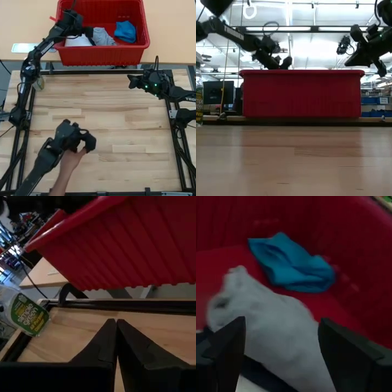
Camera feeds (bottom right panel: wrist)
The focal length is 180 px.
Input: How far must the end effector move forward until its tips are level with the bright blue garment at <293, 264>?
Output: Around 11.3 in.
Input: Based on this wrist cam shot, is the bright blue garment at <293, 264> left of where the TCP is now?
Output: No.
